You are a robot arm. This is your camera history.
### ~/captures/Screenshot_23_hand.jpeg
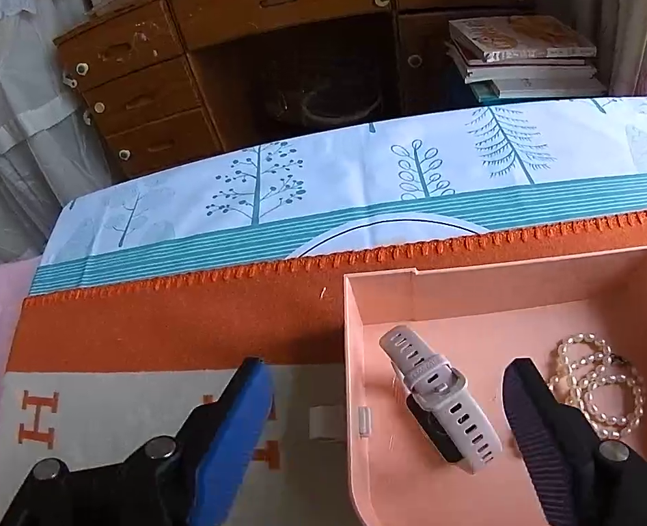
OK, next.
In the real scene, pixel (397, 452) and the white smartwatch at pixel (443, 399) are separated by 2.4 in, point to point.
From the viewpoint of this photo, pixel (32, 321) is 12.0 in away.
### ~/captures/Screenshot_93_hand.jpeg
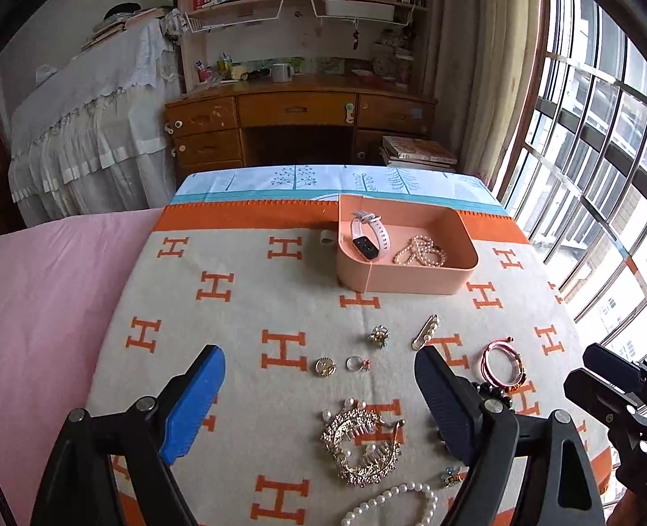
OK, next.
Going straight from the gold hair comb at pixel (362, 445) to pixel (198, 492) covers 6.2 in.
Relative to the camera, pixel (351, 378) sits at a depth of 9.6 in.
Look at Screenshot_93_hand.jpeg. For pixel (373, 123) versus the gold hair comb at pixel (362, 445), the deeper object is pixel (373, 123).
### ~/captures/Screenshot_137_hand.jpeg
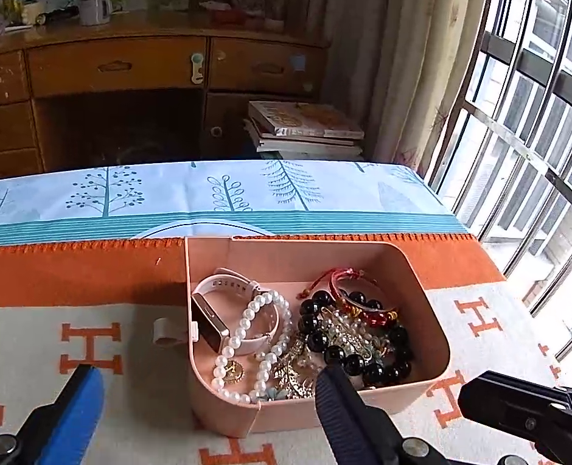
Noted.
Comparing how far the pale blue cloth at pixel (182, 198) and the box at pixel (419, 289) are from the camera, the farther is the pale blue cloth.
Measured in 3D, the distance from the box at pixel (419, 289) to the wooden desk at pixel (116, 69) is 36.8 in.
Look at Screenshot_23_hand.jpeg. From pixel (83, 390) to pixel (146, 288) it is 3.5 in.
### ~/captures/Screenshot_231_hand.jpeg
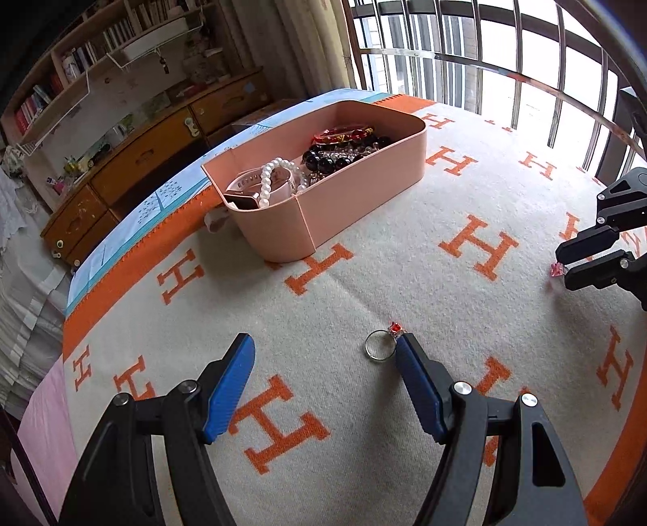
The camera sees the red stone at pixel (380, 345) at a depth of 5.0 in.
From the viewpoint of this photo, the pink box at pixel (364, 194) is 6.5 in away.
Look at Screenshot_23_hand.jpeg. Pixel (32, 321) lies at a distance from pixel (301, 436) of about 10.6 in.
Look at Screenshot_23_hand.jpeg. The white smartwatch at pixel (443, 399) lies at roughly 5.8 in from the camera.
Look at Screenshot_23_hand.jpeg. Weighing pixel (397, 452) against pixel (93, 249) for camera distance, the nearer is pixel (397, 452).
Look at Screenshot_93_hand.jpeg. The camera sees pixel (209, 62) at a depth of 44.7 in.
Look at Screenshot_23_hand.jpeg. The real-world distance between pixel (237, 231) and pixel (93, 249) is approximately 5.9 in.
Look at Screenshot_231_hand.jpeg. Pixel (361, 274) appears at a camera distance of 6.0 in.
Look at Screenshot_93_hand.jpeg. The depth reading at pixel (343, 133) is 48.7 in.
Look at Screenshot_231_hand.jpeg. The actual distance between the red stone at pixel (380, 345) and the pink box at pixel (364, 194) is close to 4.0 in.
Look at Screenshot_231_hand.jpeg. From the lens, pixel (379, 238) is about 6.6 in away.
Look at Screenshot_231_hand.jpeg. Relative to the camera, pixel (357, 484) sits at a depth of 3.4 in.
